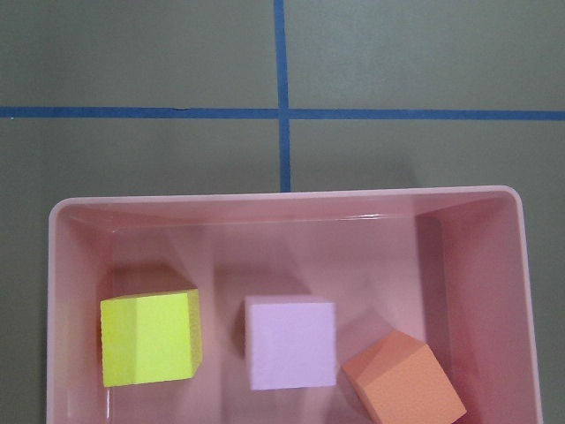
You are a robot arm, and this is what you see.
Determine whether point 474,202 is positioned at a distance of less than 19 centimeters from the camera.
no

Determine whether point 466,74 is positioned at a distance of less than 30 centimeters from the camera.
no

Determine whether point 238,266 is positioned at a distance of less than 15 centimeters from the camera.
no

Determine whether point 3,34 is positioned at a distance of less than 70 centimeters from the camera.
yes

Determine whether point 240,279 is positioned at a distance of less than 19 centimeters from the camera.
no

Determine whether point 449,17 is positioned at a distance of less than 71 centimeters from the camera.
yes

